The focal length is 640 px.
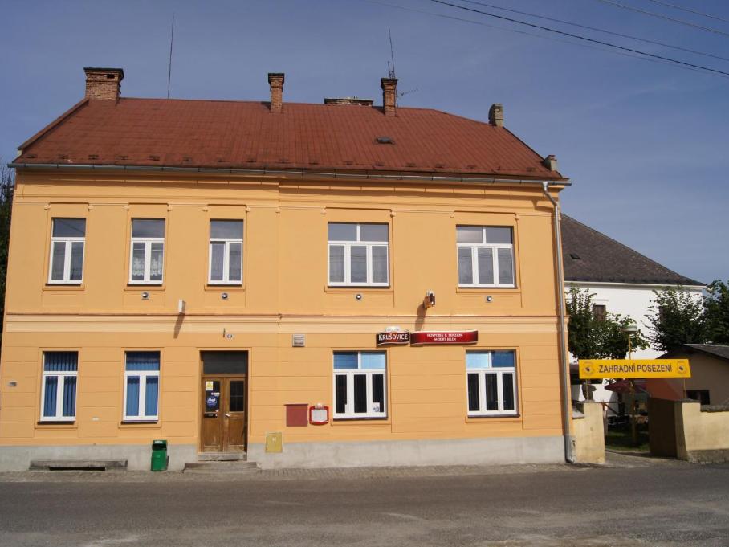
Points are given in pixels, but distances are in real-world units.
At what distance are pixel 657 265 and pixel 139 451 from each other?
105 feet

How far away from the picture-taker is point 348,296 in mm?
17131

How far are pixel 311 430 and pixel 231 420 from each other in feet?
6.80

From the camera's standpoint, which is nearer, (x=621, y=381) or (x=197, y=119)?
(x=197, y=119)

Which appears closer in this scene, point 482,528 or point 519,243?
point 482,528

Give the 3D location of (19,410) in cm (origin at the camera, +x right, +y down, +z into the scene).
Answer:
(-844, 334, 1565)

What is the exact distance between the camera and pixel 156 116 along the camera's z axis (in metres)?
20.1

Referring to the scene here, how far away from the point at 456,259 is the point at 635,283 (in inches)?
858

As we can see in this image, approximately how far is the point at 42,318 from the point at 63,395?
2.00m

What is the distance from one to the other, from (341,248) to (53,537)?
10.3m

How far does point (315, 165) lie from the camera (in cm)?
1727

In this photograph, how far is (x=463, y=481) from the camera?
570 inches

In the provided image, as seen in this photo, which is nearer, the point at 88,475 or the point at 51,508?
the point at 51,508

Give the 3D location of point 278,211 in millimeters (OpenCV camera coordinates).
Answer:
(-2314, -1660, 17090)

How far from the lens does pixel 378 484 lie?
14.0m

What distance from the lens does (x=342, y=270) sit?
683 inches

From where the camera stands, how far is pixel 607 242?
38457 millimetres

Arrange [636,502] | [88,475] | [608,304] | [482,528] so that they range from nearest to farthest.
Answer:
1. [482,528]
2. [636,502]
3. [88,475]
4. [608,304]

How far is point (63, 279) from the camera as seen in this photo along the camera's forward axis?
16.5 metres

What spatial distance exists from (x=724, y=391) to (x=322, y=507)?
1639cm

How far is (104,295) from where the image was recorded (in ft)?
53.5

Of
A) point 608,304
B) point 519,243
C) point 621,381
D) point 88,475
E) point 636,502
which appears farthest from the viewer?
point 608,304

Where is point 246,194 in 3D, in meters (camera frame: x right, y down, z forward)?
(-3.14, -2.10, 17.01)
